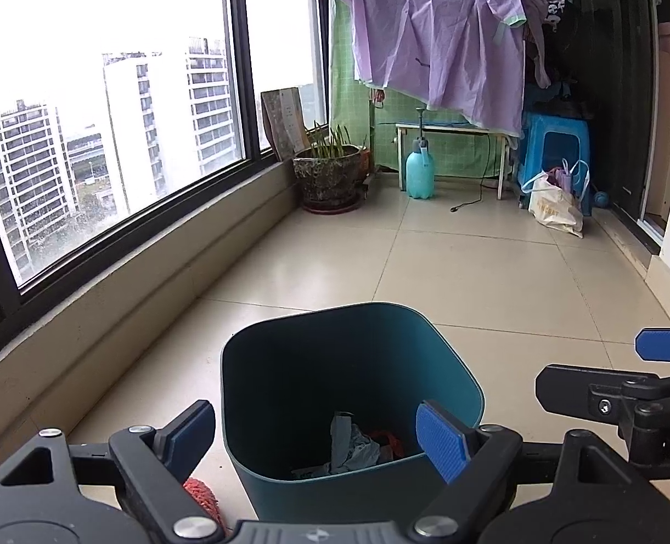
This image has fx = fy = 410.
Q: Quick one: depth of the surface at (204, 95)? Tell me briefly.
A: Somewhere near 1.23 m.
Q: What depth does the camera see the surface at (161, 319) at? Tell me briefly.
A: It's about 0.94 m away.
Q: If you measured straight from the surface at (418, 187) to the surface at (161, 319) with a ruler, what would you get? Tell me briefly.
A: roughly 1.26 m
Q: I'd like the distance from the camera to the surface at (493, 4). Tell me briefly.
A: Its depth is about 1.34 m.
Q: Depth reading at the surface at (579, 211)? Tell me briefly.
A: I'd estimate 1.42 m.
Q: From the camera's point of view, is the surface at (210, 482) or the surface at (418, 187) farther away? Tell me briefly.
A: The surface at (418, 187), by depth.
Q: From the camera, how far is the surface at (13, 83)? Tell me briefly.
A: Roughly 0.57 m.
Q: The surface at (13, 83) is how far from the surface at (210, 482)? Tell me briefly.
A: 0.86 m
